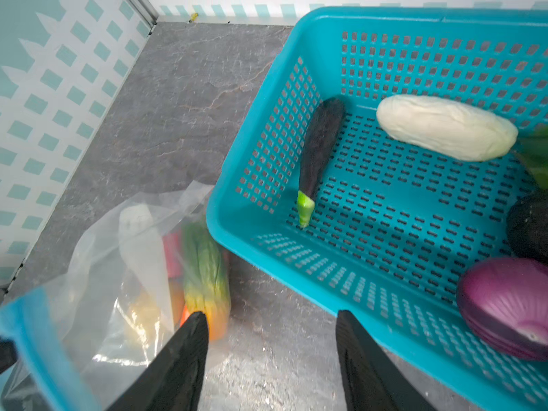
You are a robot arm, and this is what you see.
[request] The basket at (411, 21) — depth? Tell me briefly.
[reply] Around 21.1 centimetres.
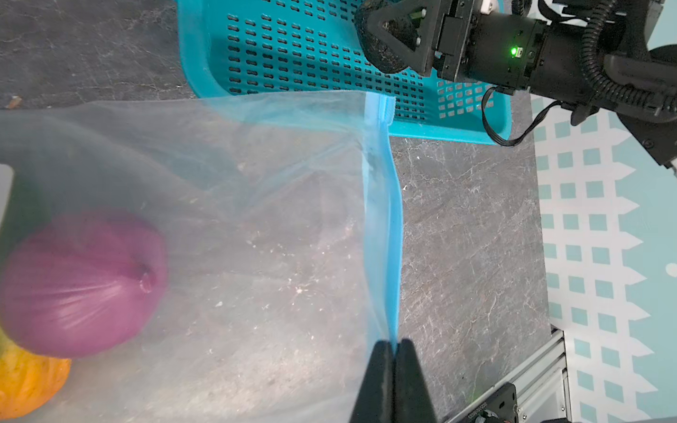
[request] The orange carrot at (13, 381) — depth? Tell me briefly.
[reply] Around 21.3 centimetres.
